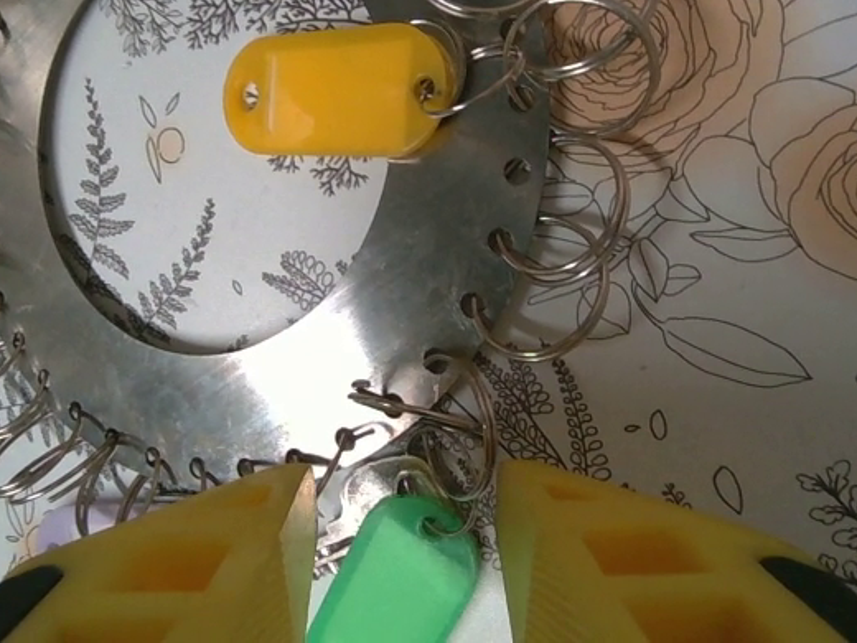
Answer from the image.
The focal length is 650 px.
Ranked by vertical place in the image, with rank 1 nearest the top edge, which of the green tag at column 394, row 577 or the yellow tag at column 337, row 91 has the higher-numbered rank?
the green tag
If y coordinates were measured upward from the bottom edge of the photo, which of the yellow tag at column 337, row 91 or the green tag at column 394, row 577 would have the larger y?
the yellow tag
